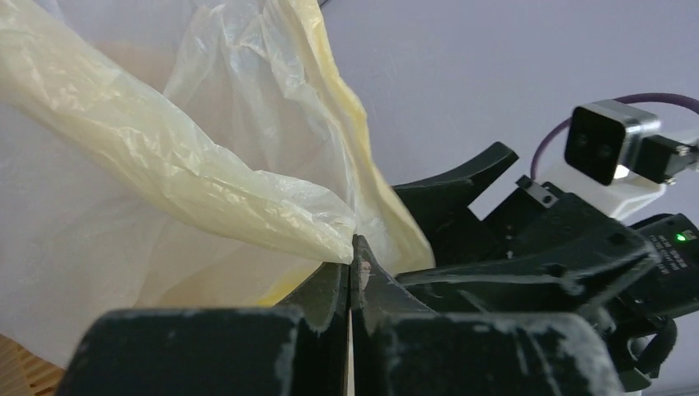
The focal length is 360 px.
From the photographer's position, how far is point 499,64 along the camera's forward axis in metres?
0.673

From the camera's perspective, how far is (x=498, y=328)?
0.107ft

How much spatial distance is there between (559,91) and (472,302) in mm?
616

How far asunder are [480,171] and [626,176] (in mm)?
84

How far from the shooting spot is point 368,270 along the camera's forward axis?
0.105 meters

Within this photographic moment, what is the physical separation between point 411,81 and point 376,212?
24.30 inches

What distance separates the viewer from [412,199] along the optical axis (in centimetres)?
23.8

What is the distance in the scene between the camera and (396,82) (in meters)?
0.758

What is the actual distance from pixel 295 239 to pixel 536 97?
67.1cm

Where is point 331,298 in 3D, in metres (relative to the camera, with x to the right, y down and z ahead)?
(-0.006, 0.024, 0.085)

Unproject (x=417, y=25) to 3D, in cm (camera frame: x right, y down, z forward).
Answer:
(12.7, -35.3, 72.3)

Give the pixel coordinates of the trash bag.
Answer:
(173, 148)

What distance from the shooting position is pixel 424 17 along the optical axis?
28.18 inches

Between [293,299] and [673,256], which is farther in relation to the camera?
[673,256]

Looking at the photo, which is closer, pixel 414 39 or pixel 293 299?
pixel 293 299

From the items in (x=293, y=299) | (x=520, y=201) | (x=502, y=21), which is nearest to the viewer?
(x=293, y=299)

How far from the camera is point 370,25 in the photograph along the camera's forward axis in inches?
30.01

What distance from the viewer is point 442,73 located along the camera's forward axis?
718 millimetres
